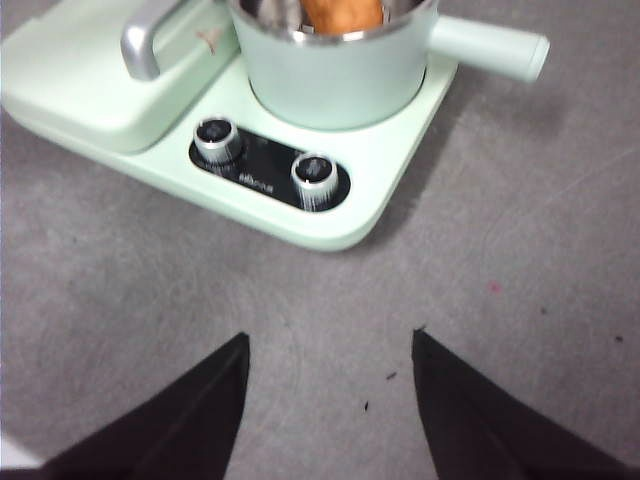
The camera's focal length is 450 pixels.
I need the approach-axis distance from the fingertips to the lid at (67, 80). 27.7cm
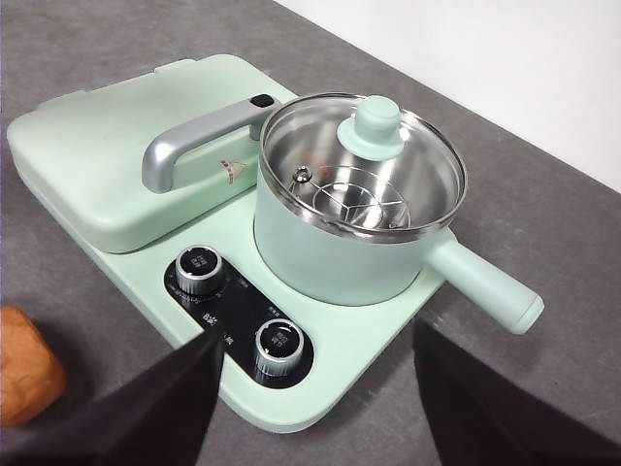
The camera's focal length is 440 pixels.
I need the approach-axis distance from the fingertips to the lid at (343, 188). 27.4cm
